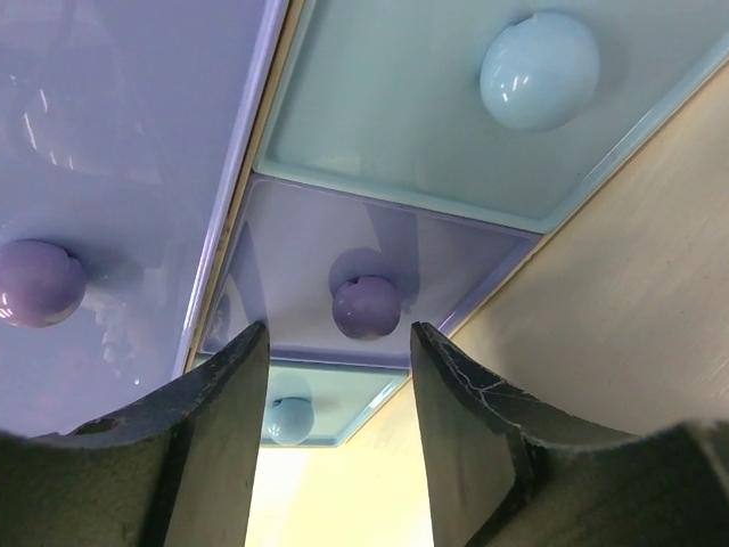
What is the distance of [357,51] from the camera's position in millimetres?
82

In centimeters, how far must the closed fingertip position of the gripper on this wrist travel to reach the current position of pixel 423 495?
6.7

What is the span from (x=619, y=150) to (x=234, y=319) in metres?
0.104

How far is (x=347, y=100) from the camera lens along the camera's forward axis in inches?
3.48

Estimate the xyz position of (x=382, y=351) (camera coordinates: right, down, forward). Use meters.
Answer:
(0.006, 0.026, 0.166)

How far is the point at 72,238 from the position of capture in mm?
100

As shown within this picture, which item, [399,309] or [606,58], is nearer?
[606,58]

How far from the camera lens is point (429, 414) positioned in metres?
0.115

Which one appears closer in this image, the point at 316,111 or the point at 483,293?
the point at 316,111

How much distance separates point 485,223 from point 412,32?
0.053 metres

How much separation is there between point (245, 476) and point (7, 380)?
0.083 metres

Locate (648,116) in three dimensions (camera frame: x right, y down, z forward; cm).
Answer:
(5.8, -3.2, 10.3)

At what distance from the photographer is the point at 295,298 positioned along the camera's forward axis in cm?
13.4

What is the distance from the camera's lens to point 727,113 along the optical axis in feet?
0.306

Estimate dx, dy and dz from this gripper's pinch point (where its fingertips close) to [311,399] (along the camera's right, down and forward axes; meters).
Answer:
(-0.013, 0.031, 0.040)

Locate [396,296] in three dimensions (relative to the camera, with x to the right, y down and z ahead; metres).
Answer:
(0.009, 0.006, 0.136)

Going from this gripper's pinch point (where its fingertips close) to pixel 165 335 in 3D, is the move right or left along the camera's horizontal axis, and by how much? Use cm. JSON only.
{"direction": "left", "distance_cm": 4.7}

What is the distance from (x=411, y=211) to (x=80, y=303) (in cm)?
8.3

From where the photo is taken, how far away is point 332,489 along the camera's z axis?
0.237 meters

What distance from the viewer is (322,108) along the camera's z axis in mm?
89

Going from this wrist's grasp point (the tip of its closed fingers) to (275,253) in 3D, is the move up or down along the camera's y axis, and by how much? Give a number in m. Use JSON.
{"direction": "up", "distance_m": 0.022}

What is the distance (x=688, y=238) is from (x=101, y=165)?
11.2cm

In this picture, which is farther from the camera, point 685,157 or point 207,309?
point 207,309

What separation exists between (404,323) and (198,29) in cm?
10.4

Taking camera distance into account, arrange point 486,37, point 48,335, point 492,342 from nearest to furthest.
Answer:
point 486,37, point 48,335, point 492,342

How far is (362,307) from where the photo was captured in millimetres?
131

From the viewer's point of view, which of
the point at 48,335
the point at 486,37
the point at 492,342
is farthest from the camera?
the point at 492,342
